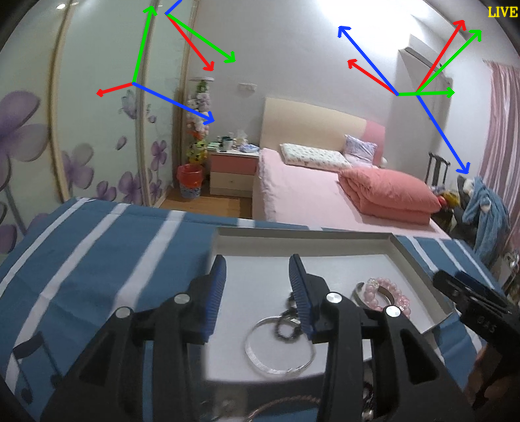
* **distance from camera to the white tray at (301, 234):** 30.3 cm.
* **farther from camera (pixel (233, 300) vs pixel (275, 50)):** Pixel (275, 50).
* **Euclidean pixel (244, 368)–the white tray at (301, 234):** 20.7 cm.
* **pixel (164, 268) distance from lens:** 24.0 cm.
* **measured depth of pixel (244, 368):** 14.6 cm.
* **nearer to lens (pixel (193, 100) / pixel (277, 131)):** Pixel (193, 100).
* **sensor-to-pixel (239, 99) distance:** 188.3 cm.
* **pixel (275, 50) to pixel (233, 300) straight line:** 227.5 cm.
